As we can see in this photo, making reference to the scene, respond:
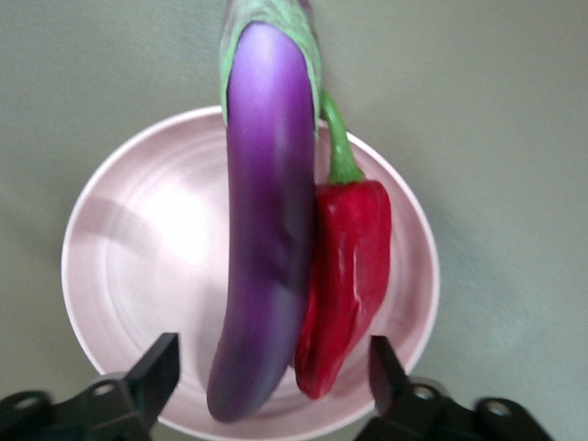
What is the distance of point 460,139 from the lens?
7.71 inches

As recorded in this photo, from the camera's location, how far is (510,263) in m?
0.218

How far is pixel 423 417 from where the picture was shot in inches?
3.76

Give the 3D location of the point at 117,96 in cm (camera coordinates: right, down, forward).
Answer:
(-9.5, -6.8, 18.7)

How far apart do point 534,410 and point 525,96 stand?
0.703 ft

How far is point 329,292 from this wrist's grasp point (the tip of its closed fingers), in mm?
40

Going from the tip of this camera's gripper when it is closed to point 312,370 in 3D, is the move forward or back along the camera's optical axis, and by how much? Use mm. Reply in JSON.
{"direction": "forward", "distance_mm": 22}

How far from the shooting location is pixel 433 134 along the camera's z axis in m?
0.195

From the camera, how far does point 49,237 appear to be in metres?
0.210

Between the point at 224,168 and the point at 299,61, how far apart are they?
81mm

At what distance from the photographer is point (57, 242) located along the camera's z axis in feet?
0.691

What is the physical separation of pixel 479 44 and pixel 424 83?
0.106 feet

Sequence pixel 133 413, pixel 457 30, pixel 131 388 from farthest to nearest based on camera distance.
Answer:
1. pixel 457 30
2. pixel 131 388
3. pixel 133 413

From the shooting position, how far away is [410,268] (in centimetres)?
19.7

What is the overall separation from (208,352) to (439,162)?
180 millimetres

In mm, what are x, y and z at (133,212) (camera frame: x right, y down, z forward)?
(-89, -6, 193)

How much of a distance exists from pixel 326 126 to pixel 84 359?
217mm

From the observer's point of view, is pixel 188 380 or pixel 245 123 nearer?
pixel 245 123

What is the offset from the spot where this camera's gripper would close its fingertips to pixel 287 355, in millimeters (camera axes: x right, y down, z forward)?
(5, 2, 11)

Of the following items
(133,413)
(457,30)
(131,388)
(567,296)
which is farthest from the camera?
(567,296)

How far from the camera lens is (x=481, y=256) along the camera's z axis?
0.216m

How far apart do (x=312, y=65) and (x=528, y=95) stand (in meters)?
0.133

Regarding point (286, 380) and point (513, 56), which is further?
point (286, 380)

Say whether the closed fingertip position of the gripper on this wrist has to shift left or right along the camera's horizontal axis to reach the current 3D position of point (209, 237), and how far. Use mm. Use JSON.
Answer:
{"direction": "left", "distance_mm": 39}

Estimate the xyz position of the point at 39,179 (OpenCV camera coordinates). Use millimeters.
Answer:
(-146, -25, 200)

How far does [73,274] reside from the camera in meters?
0.190
